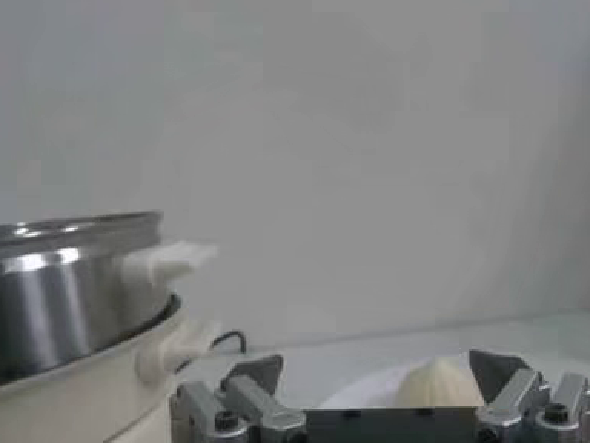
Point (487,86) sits 722 millimeters from the camera.
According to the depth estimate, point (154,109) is 725 millimeters from the camera.
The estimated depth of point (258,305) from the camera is 736 millimeters.
